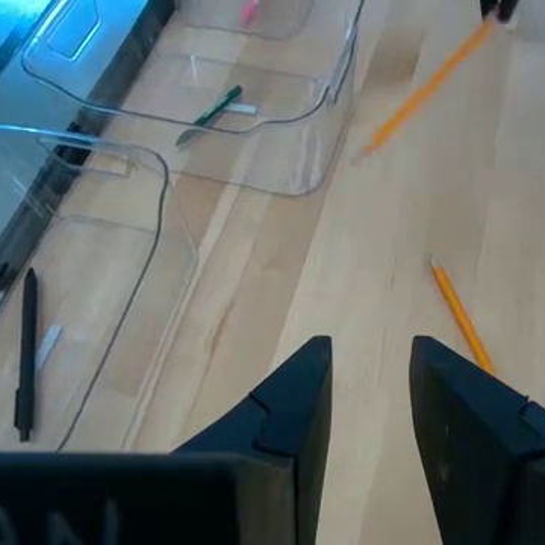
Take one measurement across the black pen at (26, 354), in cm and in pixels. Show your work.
Real span: about 14.1 cm
Edge pixels: (24, 441), (28, 271)
Span in the image = sqrt((28 - 24)^2 + (441 - 271)^2) = 170 px
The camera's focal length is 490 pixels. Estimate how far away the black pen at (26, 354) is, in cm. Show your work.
Depth = focal length * real span / span in the image = 490 * 14.1 / 170 = 40.6 cm
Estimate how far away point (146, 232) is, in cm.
43.5
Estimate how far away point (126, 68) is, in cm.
51.0
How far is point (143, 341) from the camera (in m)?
0.390
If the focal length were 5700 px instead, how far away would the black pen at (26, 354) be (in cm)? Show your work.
Depth = focal length * real span / span in the image = 5700 * 14.1 / 170 = 472.8 cm
